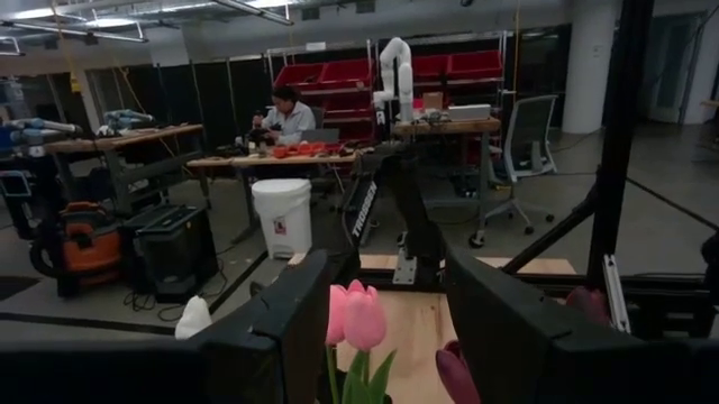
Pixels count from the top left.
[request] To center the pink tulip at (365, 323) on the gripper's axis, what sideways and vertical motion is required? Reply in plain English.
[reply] Shift it 0.01 meters to the left and 0.11 meters down.
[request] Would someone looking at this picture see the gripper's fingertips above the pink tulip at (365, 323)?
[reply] Yes.
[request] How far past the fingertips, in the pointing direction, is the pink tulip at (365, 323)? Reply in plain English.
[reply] Still 0.12 meters.
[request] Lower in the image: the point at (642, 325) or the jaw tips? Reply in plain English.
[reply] The point at (642, 325) is lower in the image.
